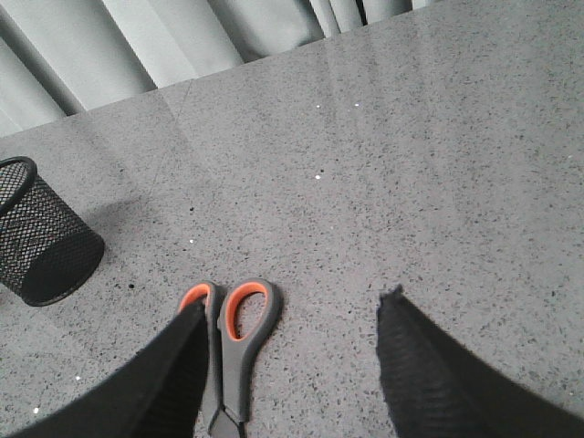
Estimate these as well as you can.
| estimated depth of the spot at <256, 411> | 10.0 inches. |
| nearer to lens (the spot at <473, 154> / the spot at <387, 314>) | The spot at <387, 314>. |
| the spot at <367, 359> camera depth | 10.0 inches. |
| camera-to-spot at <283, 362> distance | 10.6 inches. |
